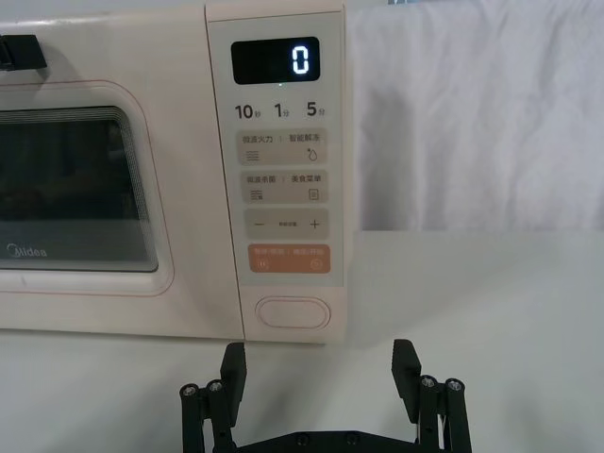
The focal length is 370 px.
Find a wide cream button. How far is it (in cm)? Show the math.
Pixel: (293, 313)
Endpoints: (256, 312), (329, 312)
Size in pixels = 329 - 256 = 73 px
Real size ≈ 5.7 cm
Depth = focal length · real size / size in pixels = 370 · 5.7 / 73 = 28.9 cm
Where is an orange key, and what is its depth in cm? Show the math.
Pixel: (288, 260)
Endpoints: (249, 258), (330, 258)
Size in pixels = 330 - 249 = 81 px
Real size ≈ 5.9 cm
Depth = focal length · real size / size in pixels = 370 · 5.9 / 81 = 27.0 cm
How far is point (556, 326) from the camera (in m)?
0.322
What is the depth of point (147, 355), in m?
0.307
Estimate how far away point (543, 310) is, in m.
0.343
